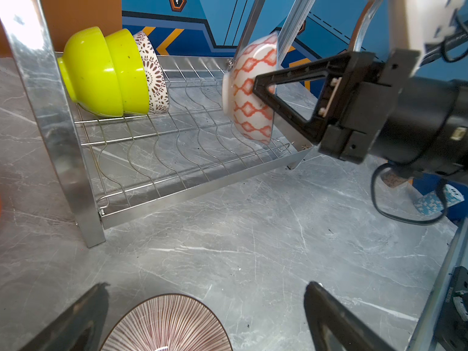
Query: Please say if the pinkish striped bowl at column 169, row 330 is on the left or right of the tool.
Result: left
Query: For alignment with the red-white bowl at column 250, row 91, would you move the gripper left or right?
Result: right
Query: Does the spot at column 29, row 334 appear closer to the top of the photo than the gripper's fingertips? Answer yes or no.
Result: no
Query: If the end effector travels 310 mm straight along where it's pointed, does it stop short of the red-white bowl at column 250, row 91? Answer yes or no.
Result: no
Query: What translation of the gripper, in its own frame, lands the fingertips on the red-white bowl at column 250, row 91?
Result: 45 mm to the right / 68 mm up / 164 mm forward
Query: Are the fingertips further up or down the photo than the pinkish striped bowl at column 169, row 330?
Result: up
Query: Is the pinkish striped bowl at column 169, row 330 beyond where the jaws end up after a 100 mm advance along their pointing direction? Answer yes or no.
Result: no
